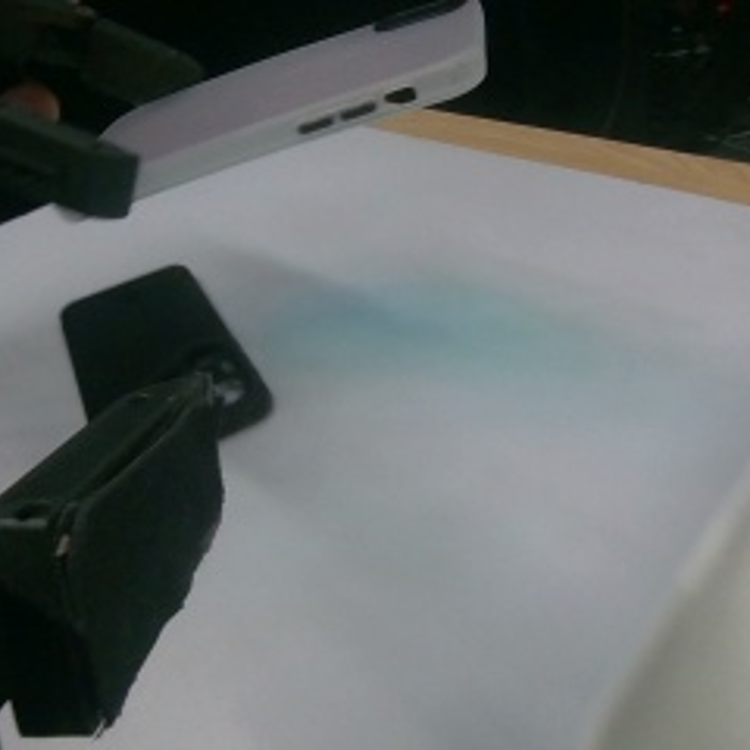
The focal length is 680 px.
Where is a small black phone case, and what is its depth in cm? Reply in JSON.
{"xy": [154, 354], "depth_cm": 33.9}
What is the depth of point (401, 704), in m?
0.200
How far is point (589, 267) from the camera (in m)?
0.367
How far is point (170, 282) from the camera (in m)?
0.396
